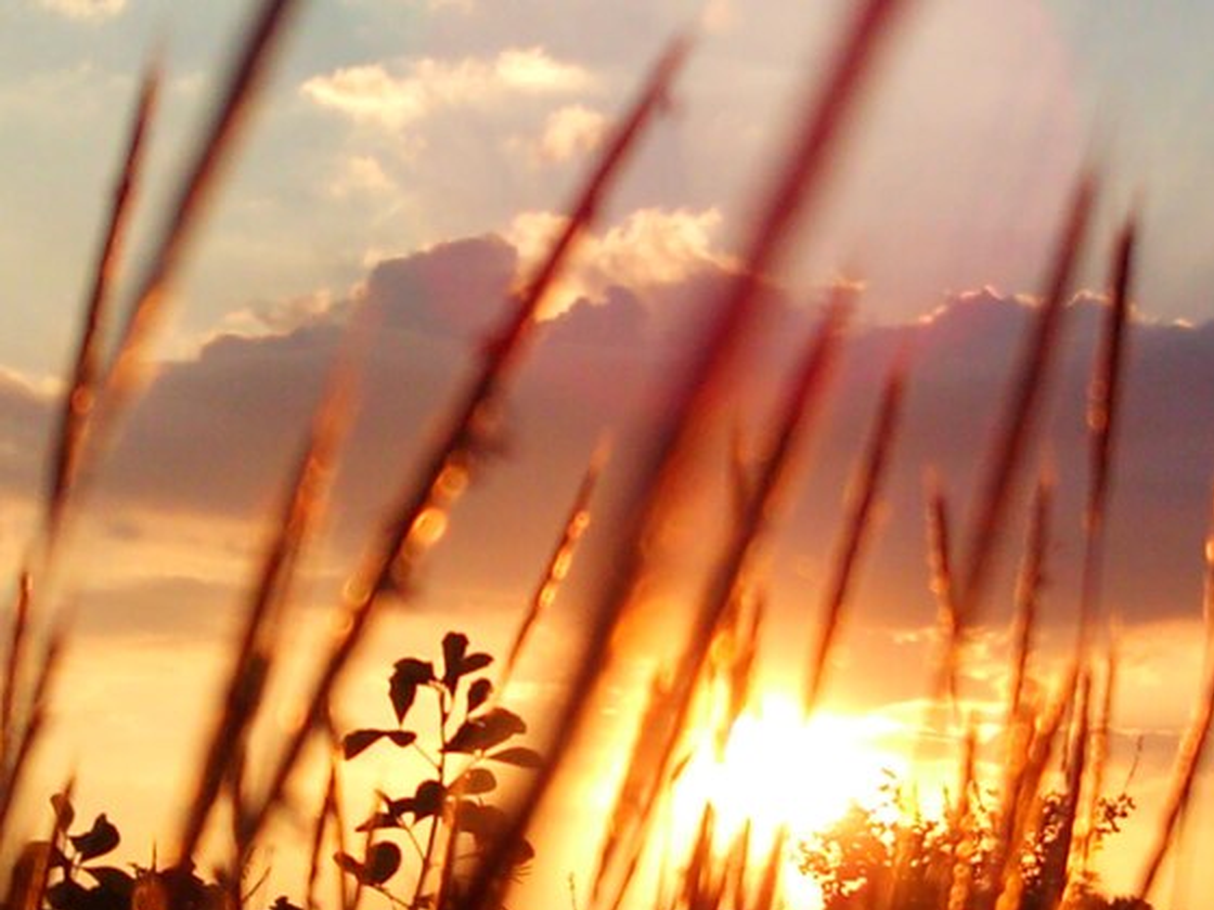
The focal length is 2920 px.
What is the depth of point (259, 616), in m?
0.977
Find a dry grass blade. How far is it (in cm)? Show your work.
Pixel: (458, 434)
Endpoints: (256, 830), (679, 44)
Apparent span = √((679 − 256)² + (830 − 44)²) = 893 px
True span ≈ 25.0 cm
Depth = focal length × true span ÷ apparent span = 2920 × 25.0 ÷ 893 = 81.7 cm
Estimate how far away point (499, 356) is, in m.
0.801
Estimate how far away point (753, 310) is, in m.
0.721
